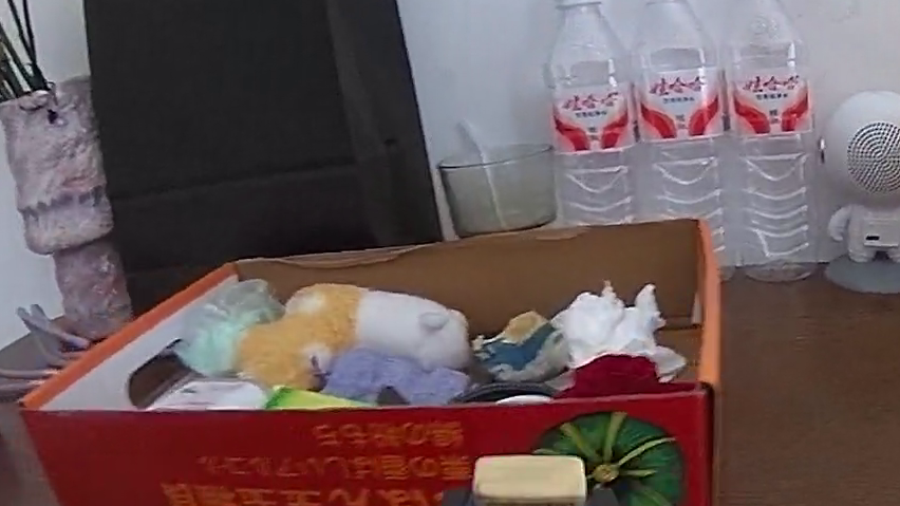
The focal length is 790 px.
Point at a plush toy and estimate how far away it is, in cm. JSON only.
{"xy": [329, 320], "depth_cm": 45.0}
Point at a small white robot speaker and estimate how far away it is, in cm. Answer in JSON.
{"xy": [881, 149], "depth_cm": 46.7}
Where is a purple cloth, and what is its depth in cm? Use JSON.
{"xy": [358, 373], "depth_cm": 42.7}
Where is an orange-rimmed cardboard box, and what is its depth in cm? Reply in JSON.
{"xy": [223, 473], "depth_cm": 31.1}
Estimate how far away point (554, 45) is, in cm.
56.7
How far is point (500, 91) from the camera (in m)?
0.593
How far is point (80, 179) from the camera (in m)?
0.601
